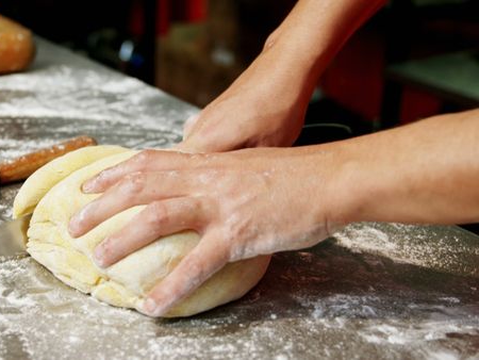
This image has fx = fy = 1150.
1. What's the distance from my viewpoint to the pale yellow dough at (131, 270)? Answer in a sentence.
That's 29.7 in.
